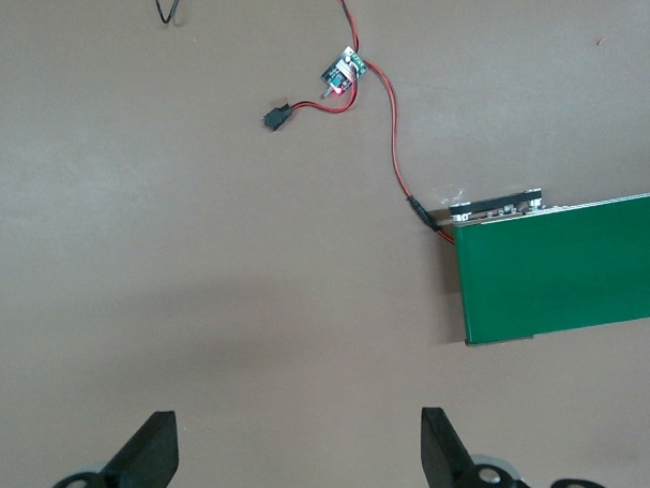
**Question:** From the gripper's perspective, how far above or below its aim is the black connector seen at (277, 115)?
Options: up by 0.217m | down by 0.217m
**Answer:** up by 0.217m

**Question:** How big is the sideways gap from the hand to the black connector seen at (277, 115), and which way?
Options: left by 0.054m | right by 0.054m
**Answer:** left by 0.054m

**Question:** The black connector seen at (277, 115): still ahead of the fingertips after they advance 0.5m in the direction they face?
Options: No | Yes
**Answer:** No

